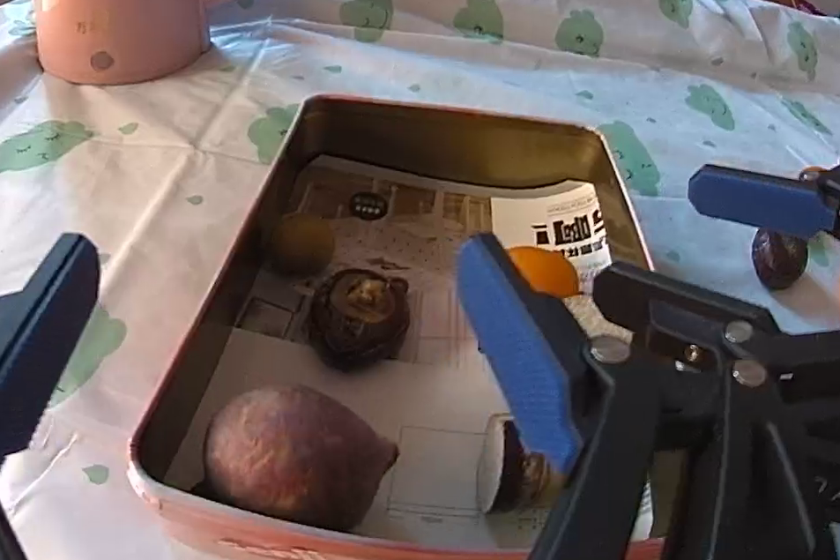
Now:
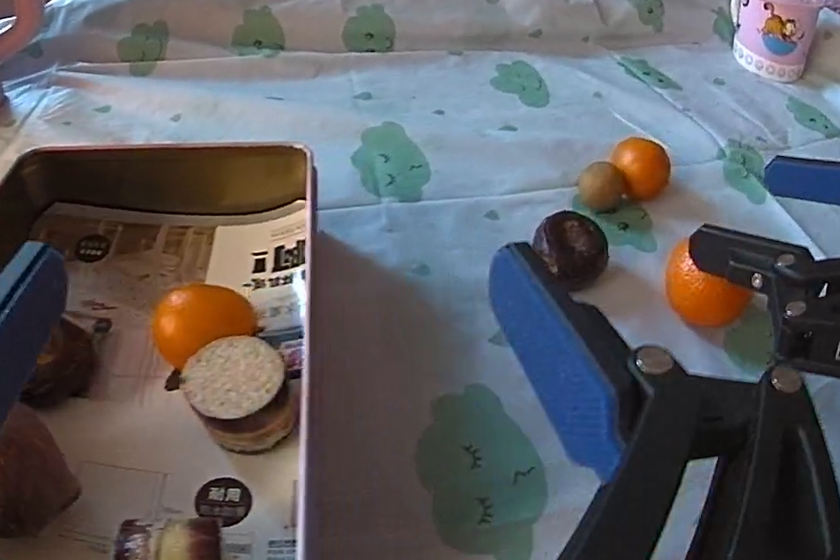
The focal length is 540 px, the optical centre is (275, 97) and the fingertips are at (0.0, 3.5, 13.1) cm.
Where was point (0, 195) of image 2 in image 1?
[294, 138]
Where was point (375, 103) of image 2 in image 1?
[598, 103]
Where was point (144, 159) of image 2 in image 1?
[438, 121]
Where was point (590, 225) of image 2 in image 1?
[795, 237]
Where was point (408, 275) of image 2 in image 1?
[663, 259]
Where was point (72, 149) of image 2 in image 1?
[365, 101]
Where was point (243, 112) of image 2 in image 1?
[484, 92]
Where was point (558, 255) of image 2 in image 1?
[777, 254]
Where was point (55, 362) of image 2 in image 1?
[387, 321]
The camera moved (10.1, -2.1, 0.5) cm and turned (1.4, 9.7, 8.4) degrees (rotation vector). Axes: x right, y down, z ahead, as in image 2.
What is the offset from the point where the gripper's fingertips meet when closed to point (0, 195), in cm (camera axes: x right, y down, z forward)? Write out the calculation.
Same point in image 1: (294, 138)
Lens distortion: too large to triangulate
Depth by eye: about 22.9 cm
Right of the camera: about -13.0 cm
Down from the camera: about 4.6 cm
Offset = (right, down, depth) - fingertips = (-13.0, 4.6, 22.9) - (0.0, 3.5, 13.1) = (-13.0, 1.1, 9.8) cm
Between the fingers? no
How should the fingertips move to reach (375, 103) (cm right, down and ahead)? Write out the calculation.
Same point in image 1: (598, 103)
Lens distortion: too large to triangulate
Depth by eye: about 36.7 cm
Right of the camera = (x - centre x) * depth / focal length = (375 - 275) * 36.7 / 540 = 6.8 cm
Down from the camera = (y - centre y) * depth / focal length = (103 - 97) * 36.7 / 540 = 0.4 cm
Offset = (right, down, depth) - fingertips = (6.8, 0.4, 36.7) - (0.0, 3.5, 13.1) = (6.8, -3.1, 23.6) cm
Between the fingers? no
